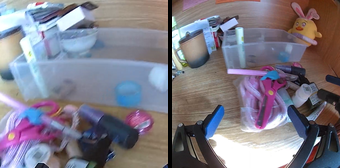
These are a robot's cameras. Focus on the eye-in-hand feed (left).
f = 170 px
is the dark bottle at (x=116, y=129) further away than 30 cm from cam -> no
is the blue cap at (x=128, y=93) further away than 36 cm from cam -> no
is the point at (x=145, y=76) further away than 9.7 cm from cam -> yes
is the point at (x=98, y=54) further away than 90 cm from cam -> no
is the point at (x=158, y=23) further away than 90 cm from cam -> no
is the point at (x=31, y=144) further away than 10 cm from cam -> yes
